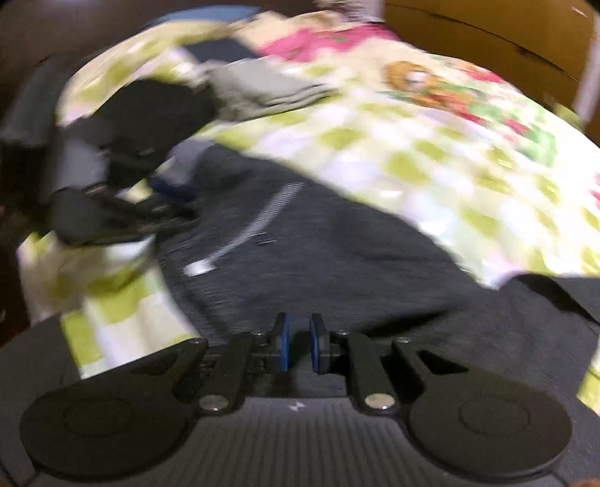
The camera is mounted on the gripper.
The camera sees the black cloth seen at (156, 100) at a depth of 0.38 metres.
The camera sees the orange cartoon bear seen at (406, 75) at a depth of 0.60 metres.
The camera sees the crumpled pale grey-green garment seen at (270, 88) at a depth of 0.40 metres.
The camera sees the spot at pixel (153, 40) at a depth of 0.50 metres.
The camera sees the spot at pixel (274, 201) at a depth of 0.26 metres.
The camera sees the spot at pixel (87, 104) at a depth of 0.47 metres.
